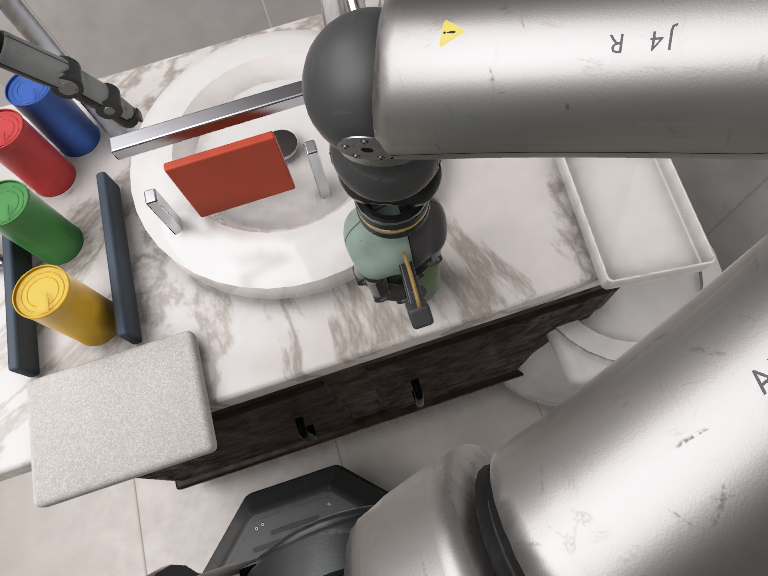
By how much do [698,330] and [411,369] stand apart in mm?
789

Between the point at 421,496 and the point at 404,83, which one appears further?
the point at 404,83

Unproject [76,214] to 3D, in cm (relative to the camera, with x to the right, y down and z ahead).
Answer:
(-45.9, -11.0, 80.8)

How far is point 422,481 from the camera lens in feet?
0.702

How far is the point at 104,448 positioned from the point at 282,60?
591 millimetres

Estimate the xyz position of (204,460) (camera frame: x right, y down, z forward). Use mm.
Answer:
(-370, 355, 1114)

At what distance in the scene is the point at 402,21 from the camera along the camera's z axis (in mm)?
237

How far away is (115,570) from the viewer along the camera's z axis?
1386 mm

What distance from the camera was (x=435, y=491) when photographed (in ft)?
0.660

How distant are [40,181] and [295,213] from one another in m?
0.384

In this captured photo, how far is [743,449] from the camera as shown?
0.152 meters

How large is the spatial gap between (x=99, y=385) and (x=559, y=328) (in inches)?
29.89

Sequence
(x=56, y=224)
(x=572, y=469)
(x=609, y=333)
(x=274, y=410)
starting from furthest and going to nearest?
1. (x=609, y=333)
2. (x=274, y=410)
3. (x=56, y=224)
4. (x=572, y=469)

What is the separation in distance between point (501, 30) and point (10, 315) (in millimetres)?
738

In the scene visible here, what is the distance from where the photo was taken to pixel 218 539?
139.5 cm

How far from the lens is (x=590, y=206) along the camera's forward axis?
0.750m

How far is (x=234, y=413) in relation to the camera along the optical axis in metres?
0.859

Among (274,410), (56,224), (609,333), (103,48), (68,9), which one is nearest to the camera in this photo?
(56,224)

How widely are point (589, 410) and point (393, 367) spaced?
0.717 metres

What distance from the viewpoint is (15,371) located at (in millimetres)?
684

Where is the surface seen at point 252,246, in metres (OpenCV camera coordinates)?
(-0.169, -0.053, 0.696)

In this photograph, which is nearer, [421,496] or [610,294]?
[421,496]

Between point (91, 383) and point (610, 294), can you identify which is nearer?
point (91, 383)
